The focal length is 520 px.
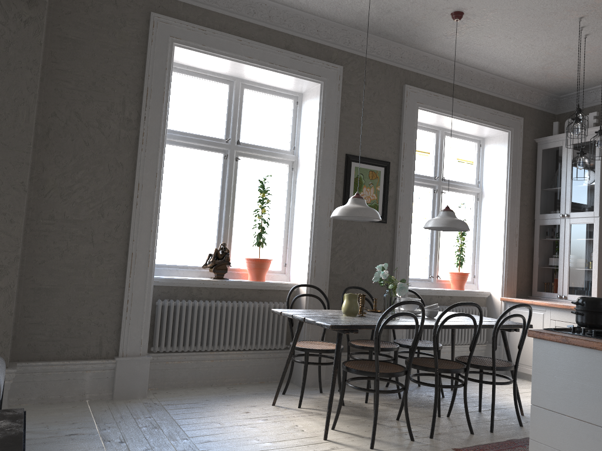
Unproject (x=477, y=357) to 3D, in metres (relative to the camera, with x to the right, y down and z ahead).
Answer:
(1.23, 1.06, 4.17)

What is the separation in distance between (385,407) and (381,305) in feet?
3.90

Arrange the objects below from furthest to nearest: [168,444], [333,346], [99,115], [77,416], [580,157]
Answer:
[580,157]
[333,346]
[99,115]
[77,416]
[168,444]

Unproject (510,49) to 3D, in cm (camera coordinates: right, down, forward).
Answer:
(182, -172, 506)

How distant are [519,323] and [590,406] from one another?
1977mm

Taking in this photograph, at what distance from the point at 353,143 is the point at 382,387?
231 centimetres

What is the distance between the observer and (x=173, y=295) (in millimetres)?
4334

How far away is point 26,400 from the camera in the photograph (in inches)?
141

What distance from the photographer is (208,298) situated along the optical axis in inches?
176

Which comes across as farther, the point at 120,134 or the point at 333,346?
the point at 333,346

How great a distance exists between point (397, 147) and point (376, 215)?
1690 millimetres

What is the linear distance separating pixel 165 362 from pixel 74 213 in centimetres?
139

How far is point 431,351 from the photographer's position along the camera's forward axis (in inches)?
222

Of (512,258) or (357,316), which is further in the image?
(512,258)

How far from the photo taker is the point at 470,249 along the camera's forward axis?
6302 millimetres

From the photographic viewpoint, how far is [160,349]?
4187 millimetres

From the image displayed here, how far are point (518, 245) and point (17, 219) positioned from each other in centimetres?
502

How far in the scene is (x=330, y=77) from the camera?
4857 mm

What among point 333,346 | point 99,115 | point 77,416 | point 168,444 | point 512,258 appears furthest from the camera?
point 512,258

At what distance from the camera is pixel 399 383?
3531mm

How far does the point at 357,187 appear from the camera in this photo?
500 cm

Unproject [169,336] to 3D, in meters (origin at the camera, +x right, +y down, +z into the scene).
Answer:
(-1.24, 0.89, 4.20)

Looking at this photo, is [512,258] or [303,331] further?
[512,258]
